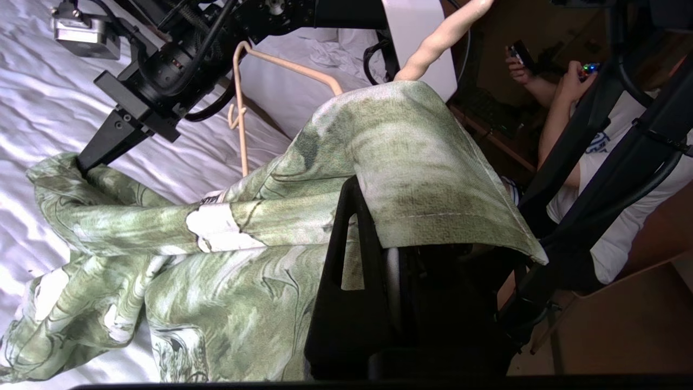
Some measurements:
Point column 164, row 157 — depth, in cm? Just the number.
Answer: 64.5
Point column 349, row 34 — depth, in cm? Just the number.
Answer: 153.6
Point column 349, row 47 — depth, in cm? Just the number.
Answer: 152.8
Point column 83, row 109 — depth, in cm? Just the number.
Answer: 63.8
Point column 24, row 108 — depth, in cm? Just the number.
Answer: 57.9
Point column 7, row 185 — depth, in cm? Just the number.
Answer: 47.9
